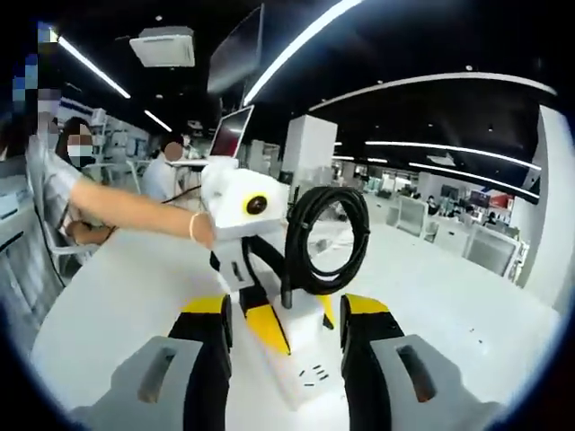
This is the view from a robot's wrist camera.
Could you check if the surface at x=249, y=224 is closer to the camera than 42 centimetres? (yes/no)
Yes.

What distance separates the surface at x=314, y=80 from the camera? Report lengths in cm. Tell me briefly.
Roughly 280.1 centimetres from the viewpoint.

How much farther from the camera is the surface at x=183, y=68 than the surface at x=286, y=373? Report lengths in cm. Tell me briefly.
Roughly 212.4 centimetres farther from the camera.

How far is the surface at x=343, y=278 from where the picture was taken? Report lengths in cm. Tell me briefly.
Maybe 14.5 centimetres.

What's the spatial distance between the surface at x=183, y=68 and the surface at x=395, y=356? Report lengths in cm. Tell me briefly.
Somewhere around 392.5 centimetres.

